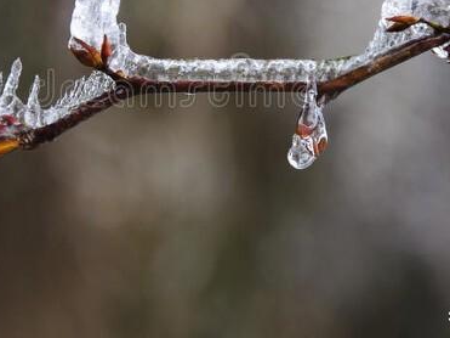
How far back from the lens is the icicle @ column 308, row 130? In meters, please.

Approx. 0.173 meters

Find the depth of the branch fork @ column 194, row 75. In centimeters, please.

Approx. 17.2 centimeters

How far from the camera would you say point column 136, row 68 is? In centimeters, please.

Approx. 17.0 centimeters

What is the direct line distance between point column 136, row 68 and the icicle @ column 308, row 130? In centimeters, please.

Approx. 3.5 centimeters

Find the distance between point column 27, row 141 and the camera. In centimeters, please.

Approx. 17.1 centimeters

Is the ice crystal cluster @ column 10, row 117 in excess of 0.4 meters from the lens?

Nope

